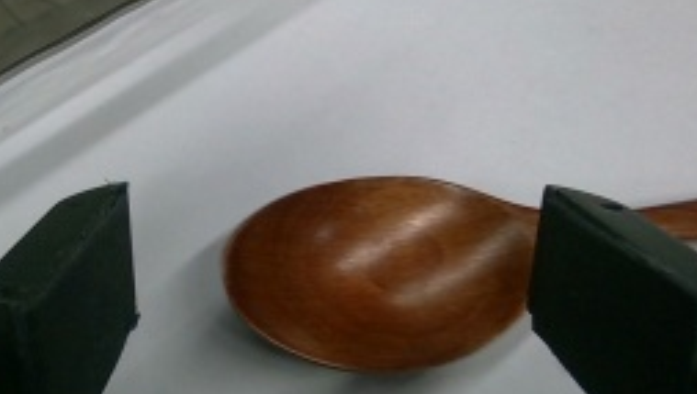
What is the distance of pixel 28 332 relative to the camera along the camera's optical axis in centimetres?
5.9

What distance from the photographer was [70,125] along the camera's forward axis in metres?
0.14

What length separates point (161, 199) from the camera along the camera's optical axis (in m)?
0.14

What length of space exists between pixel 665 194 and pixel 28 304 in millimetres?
150

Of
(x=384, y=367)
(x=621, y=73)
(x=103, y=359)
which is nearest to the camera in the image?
(x=103, y=359)

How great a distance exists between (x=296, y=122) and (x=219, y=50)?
0.03 m

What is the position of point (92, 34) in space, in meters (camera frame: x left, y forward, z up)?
(0.071, 0.157, 0.045)

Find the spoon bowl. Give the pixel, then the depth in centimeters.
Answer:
(373,268), 12.1 centimeters

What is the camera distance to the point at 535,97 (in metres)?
0.17

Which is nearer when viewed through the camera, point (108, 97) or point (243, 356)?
point (243, 356)

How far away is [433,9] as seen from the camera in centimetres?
17.9

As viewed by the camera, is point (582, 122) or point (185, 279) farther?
point (582, 122)

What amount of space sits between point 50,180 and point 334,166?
0.07 m

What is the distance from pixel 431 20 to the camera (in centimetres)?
17.6

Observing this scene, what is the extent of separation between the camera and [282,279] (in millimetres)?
119

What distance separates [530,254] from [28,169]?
0.11 m

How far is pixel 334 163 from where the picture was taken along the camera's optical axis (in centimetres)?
14.9

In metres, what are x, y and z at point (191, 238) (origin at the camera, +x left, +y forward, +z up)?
(0.036, 0.134, -0.009)
